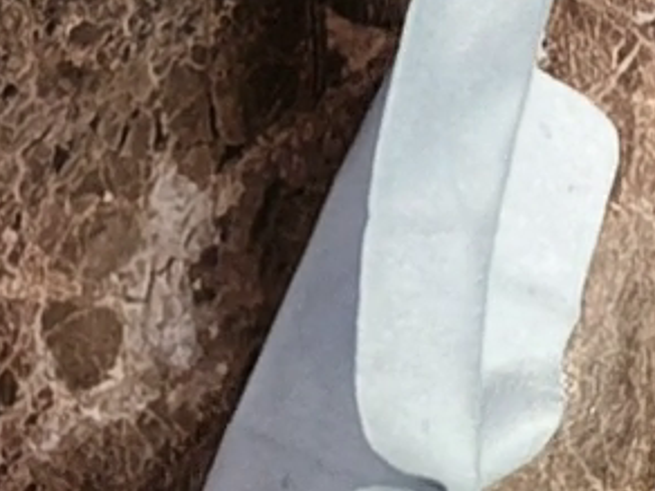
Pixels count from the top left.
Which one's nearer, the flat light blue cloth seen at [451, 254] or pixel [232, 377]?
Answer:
the flat light blue cloth seen at [451, 254]
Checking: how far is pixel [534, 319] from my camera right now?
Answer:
around 16.2 cm
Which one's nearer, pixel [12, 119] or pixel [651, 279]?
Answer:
pixel [12, 119]
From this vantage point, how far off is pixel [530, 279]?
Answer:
around 16.3 cm
